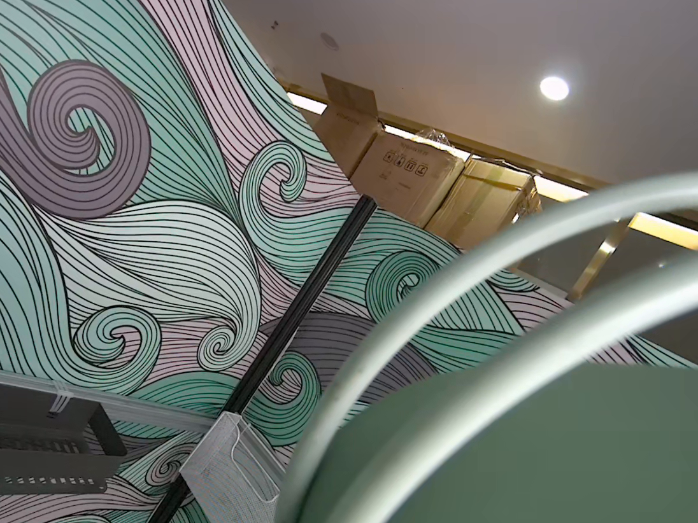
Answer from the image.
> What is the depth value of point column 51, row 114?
Approx. 0.465 m
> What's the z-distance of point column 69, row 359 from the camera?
Approx. 0.583 m
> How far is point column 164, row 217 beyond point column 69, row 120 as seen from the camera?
Approx. 0.139 m
